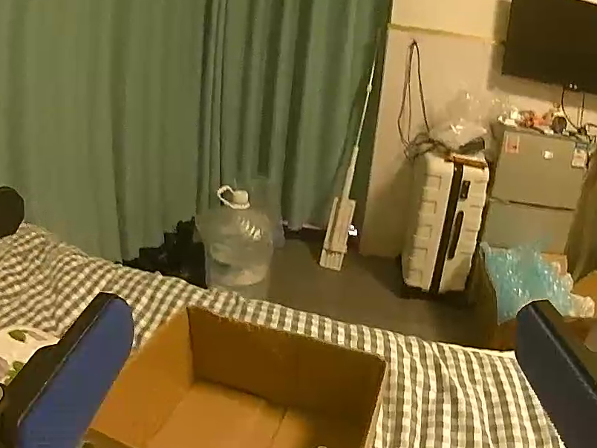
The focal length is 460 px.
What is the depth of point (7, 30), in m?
1.010
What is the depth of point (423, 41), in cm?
206.4
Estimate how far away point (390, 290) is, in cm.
200.4
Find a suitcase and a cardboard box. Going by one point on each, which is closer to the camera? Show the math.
Suitcase: pixel (447, 188), depth: about 176.7 cm
Cardboard box: pixel (229, 396), depth: about 46.1 cm
Comparison: 46.1 < 176.7
Closer: cardboard box
